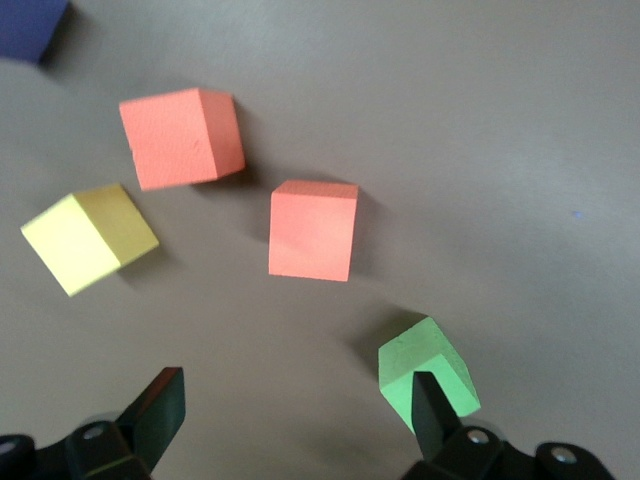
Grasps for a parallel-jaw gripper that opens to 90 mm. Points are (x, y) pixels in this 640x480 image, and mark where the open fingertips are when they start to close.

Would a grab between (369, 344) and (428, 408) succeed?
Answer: Yes

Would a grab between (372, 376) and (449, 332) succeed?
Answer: Yes

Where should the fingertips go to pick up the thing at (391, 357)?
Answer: [[374, 382], [479, 366]]

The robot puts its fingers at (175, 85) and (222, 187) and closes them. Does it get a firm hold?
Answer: Yes

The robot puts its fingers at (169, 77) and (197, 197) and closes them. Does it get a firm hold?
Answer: Yes

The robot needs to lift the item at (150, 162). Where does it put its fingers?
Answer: [[155, 89], [225, 187]]

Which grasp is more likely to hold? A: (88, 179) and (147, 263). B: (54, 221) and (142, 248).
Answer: A

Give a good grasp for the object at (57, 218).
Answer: [[69, 193], [125, 274]]

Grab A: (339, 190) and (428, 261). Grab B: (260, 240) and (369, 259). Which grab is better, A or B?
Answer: B

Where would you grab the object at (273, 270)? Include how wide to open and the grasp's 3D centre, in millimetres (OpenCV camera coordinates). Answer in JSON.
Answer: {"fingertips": [[265, 221], [367, 233]], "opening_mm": 81, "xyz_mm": [-6, -13, 306]}

